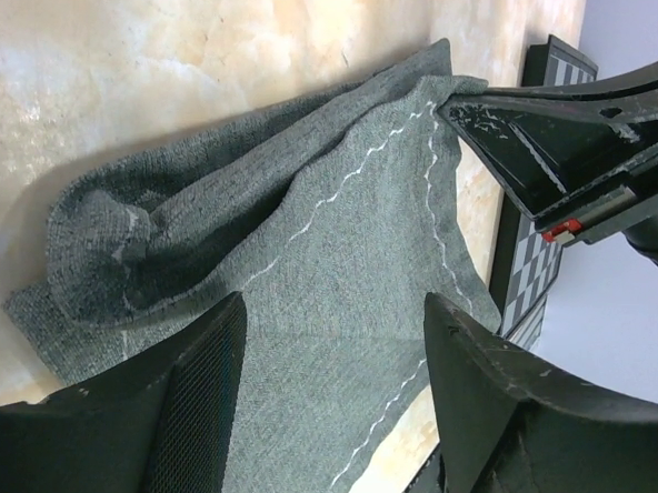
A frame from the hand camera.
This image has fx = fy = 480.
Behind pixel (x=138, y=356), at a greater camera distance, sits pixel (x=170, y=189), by 5.8cm.
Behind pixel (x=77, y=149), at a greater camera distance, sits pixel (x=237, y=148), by 3.9cm.
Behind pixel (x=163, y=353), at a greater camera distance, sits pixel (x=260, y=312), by 10.3cm.
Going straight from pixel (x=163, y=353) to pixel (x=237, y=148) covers 9.5cm.
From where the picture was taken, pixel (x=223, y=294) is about 16.8cm away.
